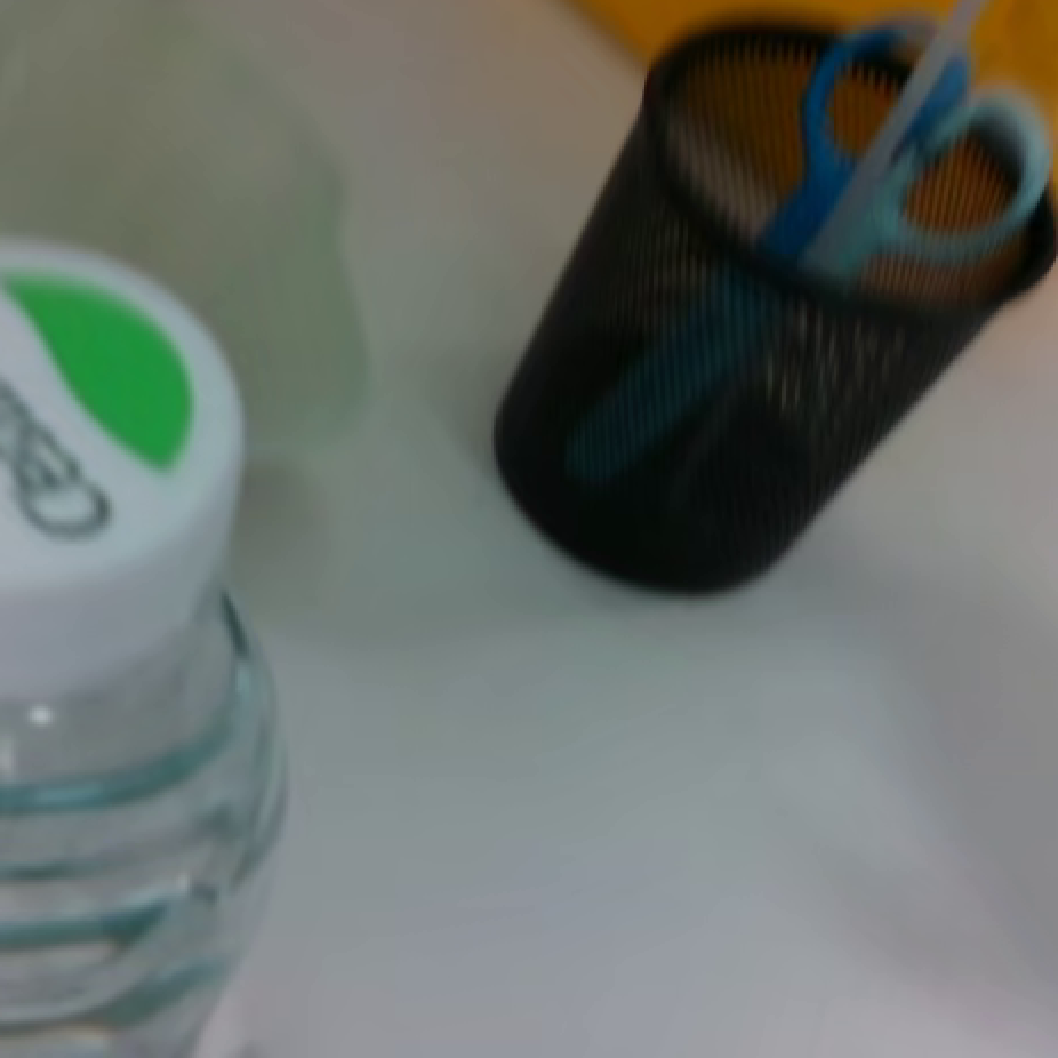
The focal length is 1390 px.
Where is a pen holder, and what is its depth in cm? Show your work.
Location: (672, 474)
Edge pixels: (594, 214), (888, 432)
Apparent size = √((888 − 594)² + (432 − 214)²) = 366 px
Real size ≈ 7.7 cm
Distance = focal length × real size / apparent size = 1390 × 7.7 / 366 = 29.2 cm
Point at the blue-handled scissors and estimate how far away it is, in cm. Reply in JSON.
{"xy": [711, 343], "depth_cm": 26.9}
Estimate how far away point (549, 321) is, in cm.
30.8
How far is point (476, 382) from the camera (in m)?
0.352
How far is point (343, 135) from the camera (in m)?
0.394
